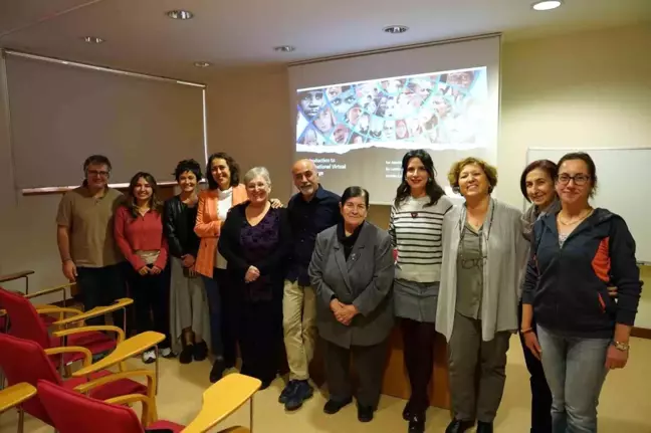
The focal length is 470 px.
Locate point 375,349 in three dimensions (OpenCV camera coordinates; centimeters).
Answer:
(28, 75, 265)

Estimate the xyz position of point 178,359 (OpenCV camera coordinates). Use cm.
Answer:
(-112, 108, 354)

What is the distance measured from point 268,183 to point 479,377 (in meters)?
1.66

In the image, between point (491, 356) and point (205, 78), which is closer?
point (491, 356)

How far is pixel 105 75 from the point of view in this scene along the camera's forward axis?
4.93 m

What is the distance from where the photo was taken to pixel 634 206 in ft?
12.2

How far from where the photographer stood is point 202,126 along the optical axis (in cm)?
606

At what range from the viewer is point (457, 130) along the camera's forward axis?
162 inches

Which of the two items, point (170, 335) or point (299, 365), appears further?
point (170, 335)

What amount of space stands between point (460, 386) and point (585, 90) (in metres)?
2.80

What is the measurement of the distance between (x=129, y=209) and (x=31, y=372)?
1.75m

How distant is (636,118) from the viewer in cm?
369

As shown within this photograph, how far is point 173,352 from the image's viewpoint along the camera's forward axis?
11.7ft

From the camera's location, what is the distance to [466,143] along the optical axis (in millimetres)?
4078

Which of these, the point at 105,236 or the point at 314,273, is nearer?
the point at 314,273

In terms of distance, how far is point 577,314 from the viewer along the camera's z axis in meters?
1.83

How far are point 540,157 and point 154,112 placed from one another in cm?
420

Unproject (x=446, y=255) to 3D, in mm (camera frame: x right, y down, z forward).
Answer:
(607, 196, 2336)

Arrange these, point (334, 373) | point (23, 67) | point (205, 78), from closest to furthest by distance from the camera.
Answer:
point (334, 373) < point (23, 67) < point (205, 78)

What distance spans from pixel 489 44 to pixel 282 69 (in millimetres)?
2309

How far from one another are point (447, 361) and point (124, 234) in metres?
2.39

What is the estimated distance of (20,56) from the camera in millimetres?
4238

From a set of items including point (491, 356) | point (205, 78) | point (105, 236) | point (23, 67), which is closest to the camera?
point (491, 356)
